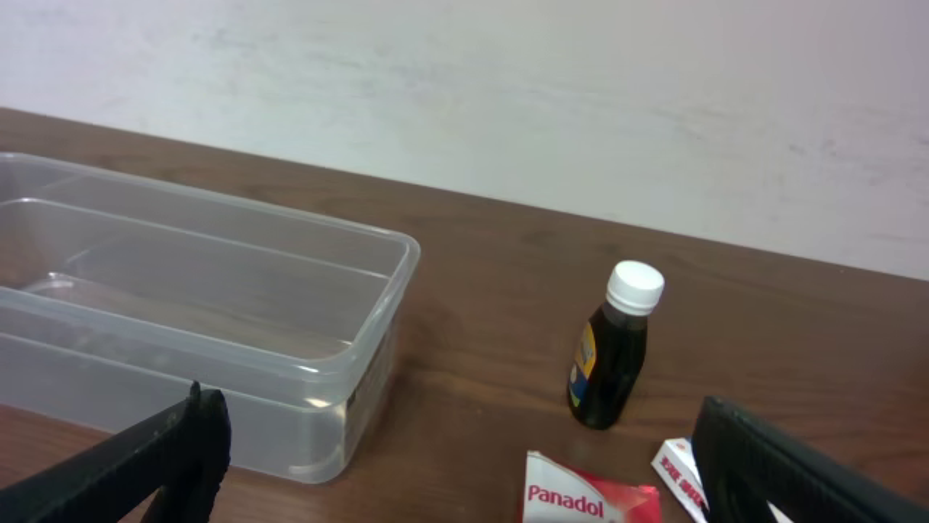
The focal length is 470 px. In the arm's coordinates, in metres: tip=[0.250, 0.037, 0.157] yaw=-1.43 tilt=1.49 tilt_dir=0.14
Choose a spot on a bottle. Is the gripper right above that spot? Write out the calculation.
Bottle: pixel (611, 349)
Going straight down, the gripper lands: below the picture
Error right in the picture ≈ 0.099 m
Error up in the picture ≈ 0.160 m
Picture right, in the arm's axes = (cos(yaw), sin(yaw)) = (cos(-1.43), sin(-1.43)) = (0.140, -0.990)
Picture up, in the arm's axes = (-sin(yaw), cos(yaw)) = (0.990, 0.140)
Move = error right × picture right + error up × picture up = 0.099 × (0.140, -0.990) + 0.160 × (0.990, 0.140) = (0.172, -0.076) m
Goal = tip + move = (0.250, 0.037) + (0.172, -0.076) = (0.422, -0.039) m
Length of the move = √(0.172² + (-0.076)²) = 0.188 m
Lined up (within 0.02 m)? 0.188 ≥ 0.02, so no
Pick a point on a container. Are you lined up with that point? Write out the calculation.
Container: pixel (176, 284)
Going straight down, the gripper lands: below the picture
Error right in the picture ≈ -0.206 m
Error up in the picture ≈ 0.229 m
Picture right, in the arm's axes = (cos(yaw), sin(yaw)) = (cos(-1.43), sin(-1.43)) = (0.140, -0.990)
Picture up, in the arm's axes = (-sin(yaw), cos(yaw)) = (0.990, 0.140)
Move = error right × picture right + error up × picture up = -0.206 × (0.140, -0.990) + 0.229 × (0.990, 0.140) = (0.198, 0.236) m
Goal = tip + move = (0.250, 0.037) + (0.198, 0.236) = (0.448, 0.273) m
Length of the move = √(0.198² + 0.236²) = 0.308 m
Lined up (within 0.02 m)? 0.308 ≥ 0.02, so no
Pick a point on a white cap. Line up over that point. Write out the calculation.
White cap: pixel (636, 282)
Going straight down, the gripper lands: below the picture
Error right in the picture ≈ 0.104 m
Error up in the picture ≈ 0.165 m
Picture right, in the arm's axes = (cos(yaw), sin(yaw)) = (cos(-1.43), sin(-1.43)) = (0.140, -0.990)
Picture up, in the arm's axes = (-sin(yaw), cos(yaw)) = (0.990, 0.140)
Move = error right × picture right + error up × picture up = 0.104 × (0.140, -0.990) + 0.165 × (0.990, 0.140) = (0.178, -0.080) m
Goal = tip + move = (0.250, 0.037) + (0.178, -0.080) = (0.428, -0.043) m
Length of the move = √(0.178² + (-0.080)²) = 0.195 m
Lined up to begin with (within 0.02 m)? 0.195 ≥ 0.02, so no
